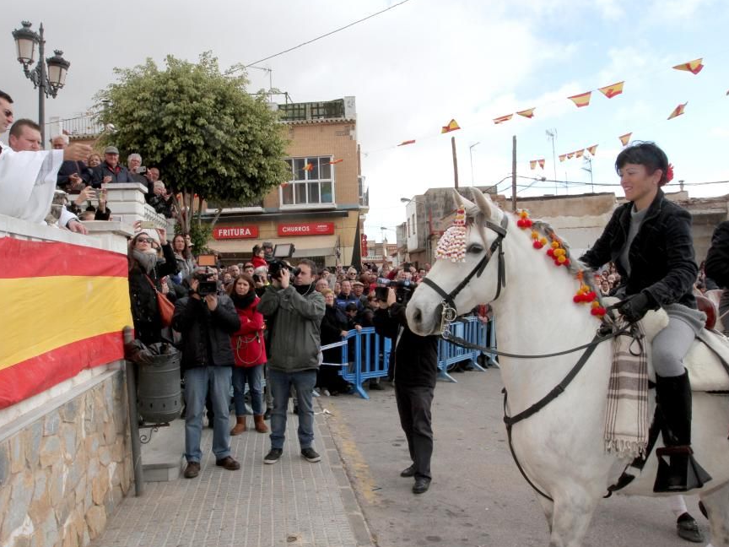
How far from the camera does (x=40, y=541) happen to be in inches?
124

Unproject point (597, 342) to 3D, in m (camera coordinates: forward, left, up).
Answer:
(3.21, -1.32, -0.39)

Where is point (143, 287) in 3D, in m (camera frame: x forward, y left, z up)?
(5.54, 2.22, -0.14)

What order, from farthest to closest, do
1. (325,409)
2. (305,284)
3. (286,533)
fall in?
(325,409) → (305,284) → (286,533)

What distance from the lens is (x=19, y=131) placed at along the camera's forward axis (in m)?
3.86

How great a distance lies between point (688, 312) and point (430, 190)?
1423 inches

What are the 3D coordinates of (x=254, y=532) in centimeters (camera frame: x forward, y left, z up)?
(435, 86, -202)

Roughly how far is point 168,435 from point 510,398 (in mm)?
4684

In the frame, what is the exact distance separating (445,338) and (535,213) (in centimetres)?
2279

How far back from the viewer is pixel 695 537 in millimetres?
4322

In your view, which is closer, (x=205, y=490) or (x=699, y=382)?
(x=699, y=382)

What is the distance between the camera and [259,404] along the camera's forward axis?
23.7 ft

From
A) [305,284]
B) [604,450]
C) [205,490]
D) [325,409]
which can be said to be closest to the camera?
[604,450]

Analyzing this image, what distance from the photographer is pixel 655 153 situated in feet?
11.4

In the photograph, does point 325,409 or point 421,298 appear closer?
point 421,298

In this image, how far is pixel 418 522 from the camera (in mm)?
4715

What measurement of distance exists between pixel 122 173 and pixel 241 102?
8464mm

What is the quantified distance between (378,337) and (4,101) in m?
7.06

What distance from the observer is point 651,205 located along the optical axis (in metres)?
3.46

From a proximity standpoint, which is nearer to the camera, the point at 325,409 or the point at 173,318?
the point at 173,318

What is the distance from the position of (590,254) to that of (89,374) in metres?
3.78

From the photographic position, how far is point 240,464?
5.94 metres

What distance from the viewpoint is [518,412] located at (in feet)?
10.7
